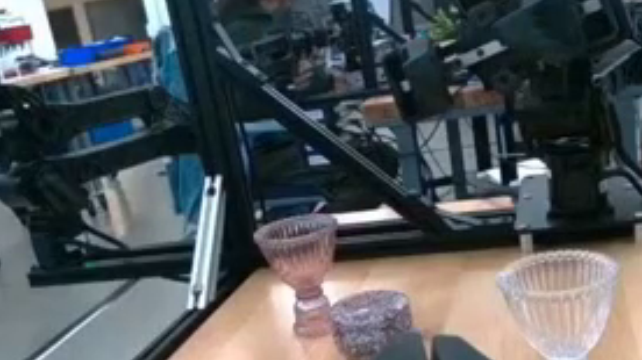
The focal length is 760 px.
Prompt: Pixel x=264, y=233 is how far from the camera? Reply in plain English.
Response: Along the camera's viewing axis, pixel x=264, y=233 is 63.4 centimetres out.

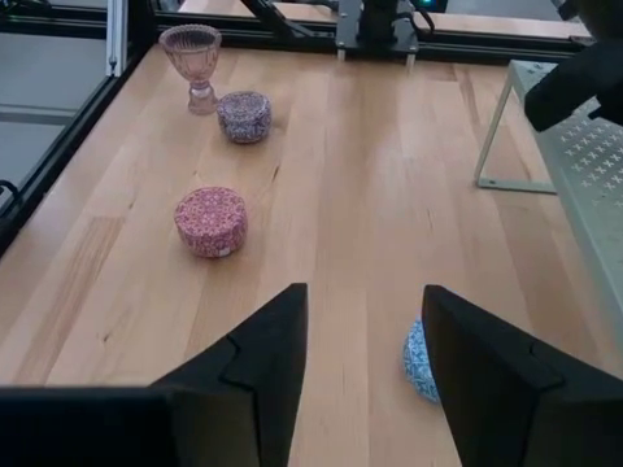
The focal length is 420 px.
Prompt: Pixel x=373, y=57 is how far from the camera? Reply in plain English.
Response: Along the camera's viewing axis, pixel x=373, y=57 is 65.2 centimetres out.

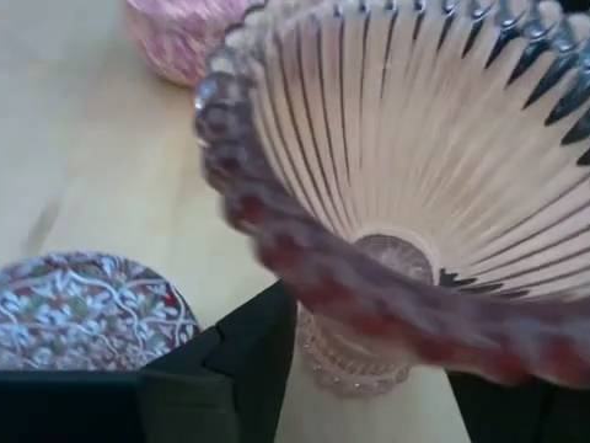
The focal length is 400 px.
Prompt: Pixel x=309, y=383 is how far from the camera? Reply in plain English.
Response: Along the camera's viewing axis, pixel x=309, y=383 is 11.5 centimetres out.

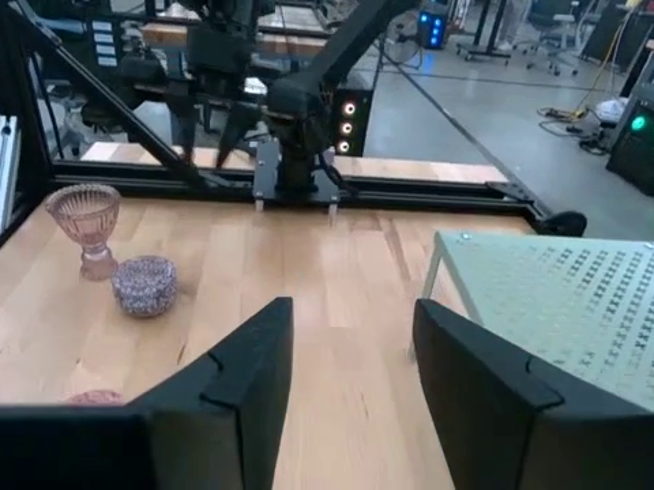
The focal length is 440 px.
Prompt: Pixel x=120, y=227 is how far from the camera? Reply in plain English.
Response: Along the camera's viewing axis, pixel x=120, y=227 is 56.1 centimetres out.

